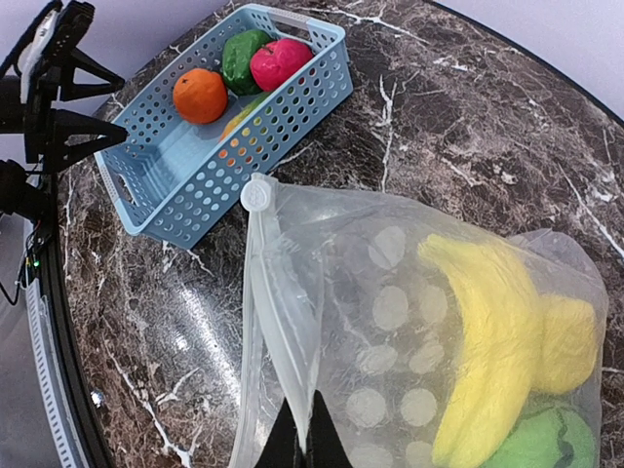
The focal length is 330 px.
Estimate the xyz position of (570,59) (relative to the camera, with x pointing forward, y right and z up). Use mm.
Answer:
(275, 324, 212)

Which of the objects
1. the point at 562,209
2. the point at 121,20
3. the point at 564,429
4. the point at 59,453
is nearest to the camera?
the point at 564,429

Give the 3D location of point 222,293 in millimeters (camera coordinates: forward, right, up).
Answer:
(327, -81, -60)

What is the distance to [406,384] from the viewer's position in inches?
9.26

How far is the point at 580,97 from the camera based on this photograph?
0.269 m

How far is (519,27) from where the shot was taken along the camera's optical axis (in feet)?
1.033

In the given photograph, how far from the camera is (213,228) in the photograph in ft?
1.179

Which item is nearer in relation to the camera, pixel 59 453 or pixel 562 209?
pixel 562 209

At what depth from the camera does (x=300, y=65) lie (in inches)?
13.50

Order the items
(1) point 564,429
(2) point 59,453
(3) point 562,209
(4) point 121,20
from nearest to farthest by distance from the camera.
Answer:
(1) point 564,429 < (3) point 562,209 < (2) point 59,453 < (4) point 121,20

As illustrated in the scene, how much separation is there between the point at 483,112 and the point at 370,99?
129 mm

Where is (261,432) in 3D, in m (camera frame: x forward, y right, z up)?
(0.259, -0.037, -0.175)

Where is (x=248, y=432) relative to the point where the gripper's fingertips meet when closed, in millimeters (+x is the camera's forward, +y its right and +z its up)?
(168, -50, -125)

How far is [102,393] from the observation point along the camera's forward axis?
33.0 centimetres

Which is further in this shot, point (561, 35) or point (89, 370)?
point (89, 370)

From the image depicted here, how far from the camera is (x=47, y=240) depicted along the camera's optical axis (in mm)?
473

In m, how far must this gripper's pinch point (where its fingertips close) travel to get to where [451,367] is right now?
0.184

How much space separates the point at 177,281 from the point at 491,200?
33.1cm

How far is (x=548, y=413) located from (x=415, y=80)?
363 mm

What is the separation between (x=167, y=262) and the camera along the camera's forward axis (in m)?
0.366

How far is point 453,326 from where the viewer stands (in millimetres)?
234

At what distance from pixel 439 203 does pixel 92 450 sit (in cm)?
49.6

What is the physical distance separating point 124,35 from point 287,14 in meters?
0.439

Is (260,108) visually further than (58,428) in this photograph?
No

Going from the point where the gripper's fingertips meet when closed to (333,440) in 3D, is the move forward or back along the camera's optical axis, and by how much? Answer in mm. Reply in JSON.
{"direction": "back", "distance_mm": 28}

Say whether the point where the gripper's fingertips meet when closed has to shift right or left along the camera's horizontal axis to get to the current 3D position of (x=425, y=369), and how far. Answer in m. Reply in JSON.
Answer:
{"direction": "right", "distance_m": 0.095}

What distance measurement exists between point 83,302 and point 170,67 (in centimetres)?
34.6
